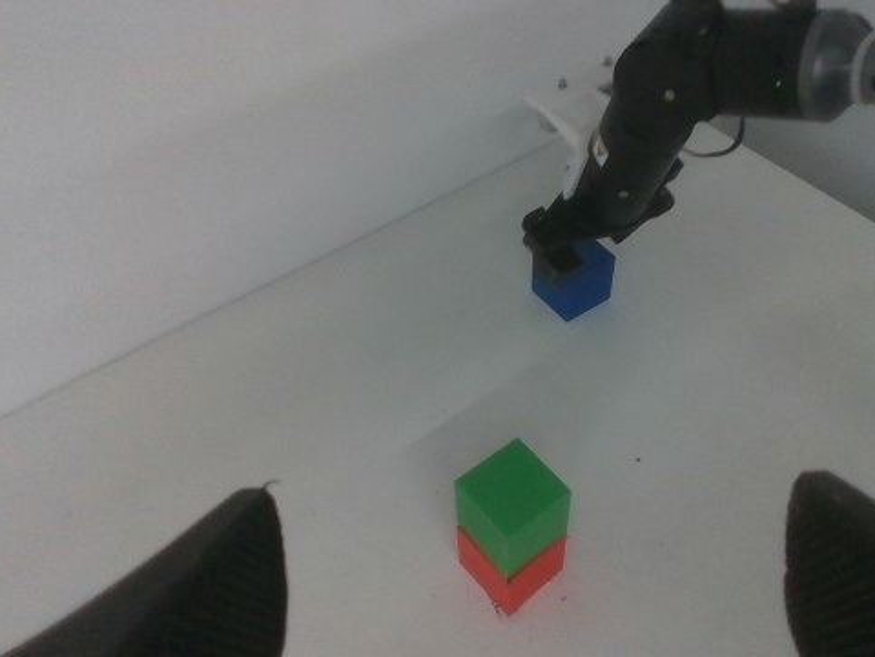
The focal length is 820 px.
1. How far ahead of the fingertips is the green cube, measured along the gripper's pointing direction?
Estimated 31.2 cm.
